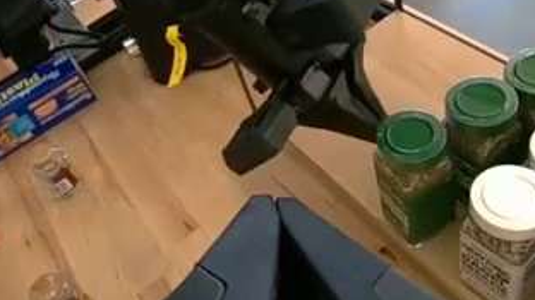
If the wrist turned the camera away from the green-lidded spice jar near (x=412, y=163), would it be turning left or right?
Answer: left
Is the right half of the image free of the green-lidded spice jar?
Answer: no
